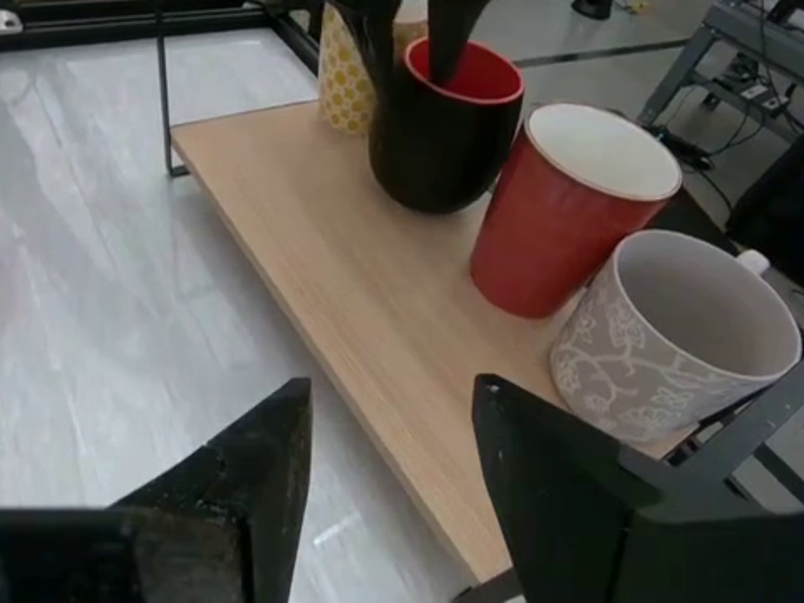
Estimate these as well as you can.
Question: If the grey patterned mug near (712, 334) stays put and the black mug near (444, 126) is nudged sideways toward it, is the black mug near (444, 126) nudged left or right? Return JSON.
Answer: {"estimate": "right"}

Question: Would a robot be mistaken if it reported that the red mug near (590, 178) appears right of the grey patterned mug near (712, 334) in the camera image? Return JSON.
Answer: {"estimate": "yes"}

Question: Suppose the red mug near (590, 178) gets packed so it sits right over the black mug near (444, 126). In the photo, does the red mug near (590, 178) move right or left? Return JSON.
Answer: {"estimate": "left"}

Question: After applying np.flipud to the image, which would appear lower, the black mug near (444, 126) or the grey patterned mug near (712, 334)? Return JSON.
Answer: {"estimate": "the black mug"}

